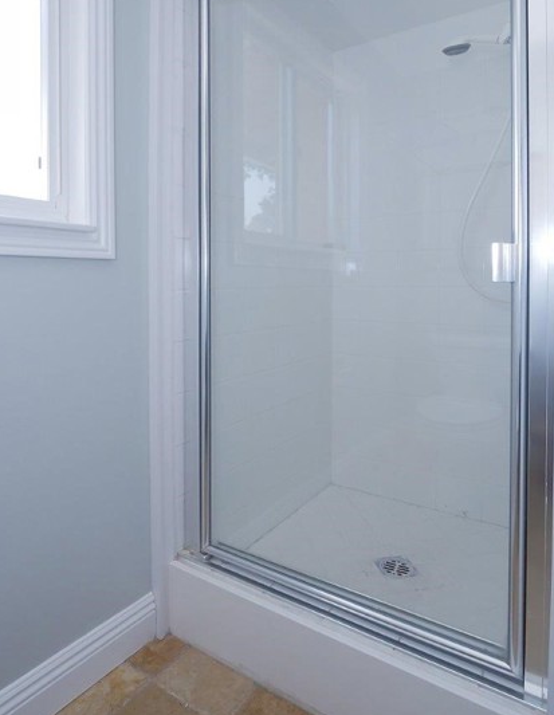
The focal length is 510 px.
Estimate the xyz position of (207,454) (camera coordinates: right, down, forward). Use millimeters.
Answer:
(-222, 309, 1613)

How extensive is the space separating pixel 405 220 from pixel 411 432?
2.74ft

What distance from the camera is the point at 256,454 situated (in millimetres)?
1861

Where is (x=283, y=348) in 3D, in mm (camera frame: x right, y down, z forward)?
(26, -35, 1965)

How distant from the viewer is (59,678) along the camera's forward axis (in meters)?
1.26

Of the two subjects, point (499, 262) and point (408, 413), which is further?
point (408, 413)

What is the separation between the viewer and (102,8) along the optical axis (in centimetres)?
130

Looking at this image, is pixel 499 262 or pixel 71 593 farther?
pixel 71 593

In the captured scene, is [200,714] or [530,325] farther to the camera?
[200,714]

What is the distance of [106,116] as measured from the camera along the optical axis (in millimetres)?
1323

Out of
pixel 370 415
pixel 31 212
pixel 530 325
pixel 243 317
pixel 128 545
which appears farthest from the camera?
pixel 370 415

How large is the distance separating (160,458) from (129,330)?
391 millimetres

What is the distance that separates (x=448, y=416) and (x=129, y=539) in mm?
1231

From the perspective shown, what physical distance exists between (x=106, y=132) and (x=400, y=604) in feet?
4.72

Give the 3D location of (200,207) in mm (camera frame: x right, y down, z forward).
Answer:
(-232, -455, 1569)

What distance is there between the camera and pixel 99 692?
132 centimetres

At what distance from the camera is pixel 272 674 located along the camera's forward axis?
1.33 meters

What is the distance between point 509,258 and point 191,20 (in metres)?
1.17

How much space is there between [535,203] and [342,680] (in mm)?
1163

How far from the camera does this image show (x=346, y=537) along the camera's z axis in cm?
176

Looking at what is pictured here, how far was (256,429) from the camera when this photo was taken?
186cm

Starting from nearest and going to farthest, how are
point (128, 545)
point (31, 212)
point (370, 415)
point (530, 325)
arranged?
point (530, 325)
point (31, 212)
point (128, 545)
point (370, 415)

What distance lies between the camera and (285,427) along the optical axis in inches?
78.4
